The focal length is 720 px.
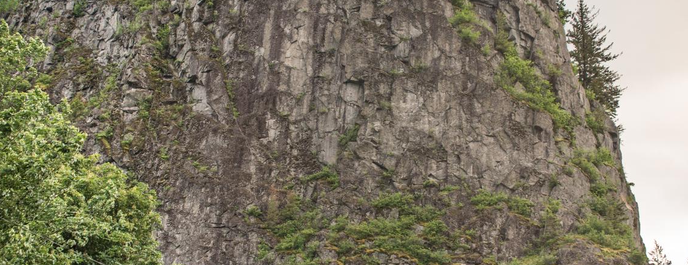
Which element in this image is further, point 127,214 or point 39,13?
point 39,13

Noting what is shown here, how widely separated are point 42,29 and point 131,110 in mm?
13973

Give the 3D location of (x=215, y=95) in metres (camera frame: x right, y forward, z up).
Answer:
(-7.63, 42.58, 2.20)

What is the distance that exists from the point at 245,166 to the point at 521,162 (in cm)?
1541

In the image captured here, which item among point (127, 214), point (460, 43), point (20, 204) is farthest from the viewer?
point (460, 43)

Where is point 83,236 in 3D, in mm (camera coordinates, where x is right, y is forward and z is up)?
(-7585, 20768, -3030)

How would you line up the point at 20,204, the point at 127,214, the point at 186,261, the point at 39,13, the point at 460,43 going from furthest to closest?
1. the point at 39,13
2. the point at 460,43
3. the point at 186,261
4. the point at 127,214
5. the point at 20,204

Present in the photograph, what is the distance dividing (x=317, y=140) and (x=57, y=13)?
912 inches

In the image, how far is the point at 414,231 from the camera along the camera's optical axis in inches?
1439

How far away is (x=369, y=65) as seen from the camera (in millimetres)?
43282

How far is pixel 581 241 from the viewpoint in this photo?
34756mm

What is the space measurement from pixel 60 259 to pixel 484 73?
1189 inches

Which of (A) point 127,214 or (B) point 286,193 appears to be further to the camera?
(B) point 286,193

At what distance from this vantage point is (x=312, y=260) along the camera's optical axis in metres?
35.1

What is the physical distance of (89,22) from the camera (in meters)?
49.5

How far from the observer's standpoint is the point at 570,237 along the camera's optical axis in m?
35.4

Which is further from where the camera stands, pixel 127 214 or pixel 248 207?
pixel 248 207

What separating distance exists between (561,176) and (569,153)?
245cm

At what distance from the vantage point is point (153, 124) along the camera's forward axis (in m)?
41.6

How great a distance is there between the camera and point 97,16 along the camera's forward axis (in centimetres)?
4928

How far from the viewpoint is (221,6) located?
4699 cm

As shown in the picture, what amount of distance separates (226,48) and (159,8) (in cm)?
613

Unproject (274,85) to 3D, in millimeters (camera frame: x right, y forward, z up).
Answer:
(-4168, 43005, 2802)
